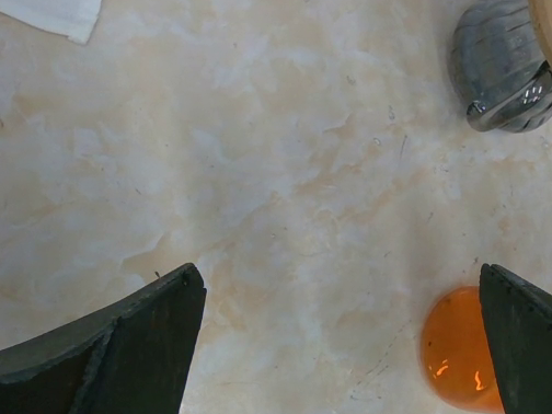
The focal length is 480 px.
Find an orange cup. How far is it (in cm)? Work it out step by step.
Location: (453, 341)
Opposite edges: (443, 296), (467, 409)
Size in pixels = sqrt((467 - 443)**2 + (409 - 296)**2) = 116 px
Physical size ~ 7.9 cm
Distance from the camera = focal length * physical size / size in pixels = 480 * 7.9 / 116 = 32.7 cm
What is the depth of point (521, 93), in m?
0.300
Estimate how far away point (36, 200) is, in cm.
24.9
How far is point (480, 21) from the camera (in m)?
0.344
